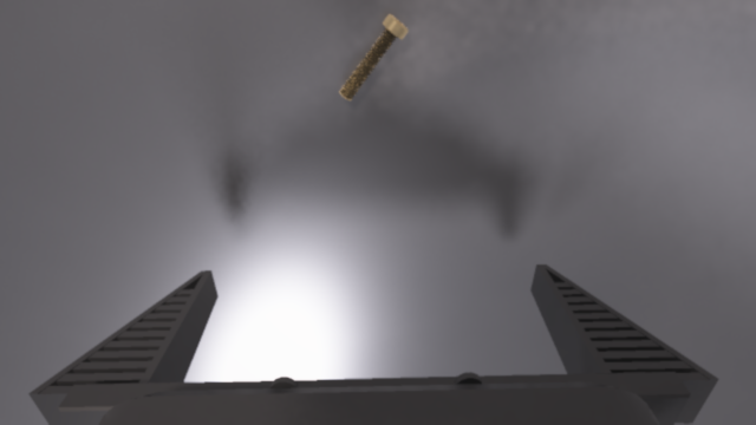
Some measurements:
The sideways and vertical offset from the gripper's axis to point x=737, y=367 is 14.4 cm right and 5.7 cm down.
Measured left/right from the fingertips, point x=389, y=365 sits 0.6 cm right.
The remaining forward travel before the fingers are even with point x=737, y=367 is 1.3 cm.
